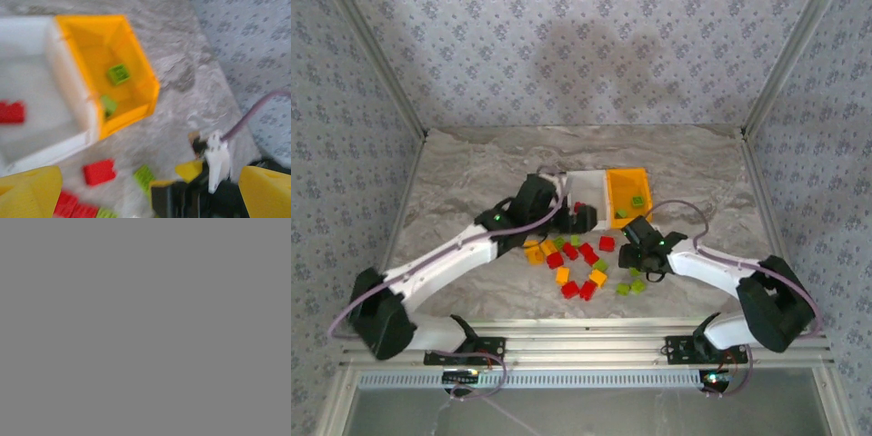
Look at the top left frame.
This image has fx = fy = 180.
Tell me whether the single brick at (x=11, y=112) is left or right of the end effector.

Left

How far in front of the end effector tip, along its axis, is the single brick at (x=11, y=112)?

~127 mm

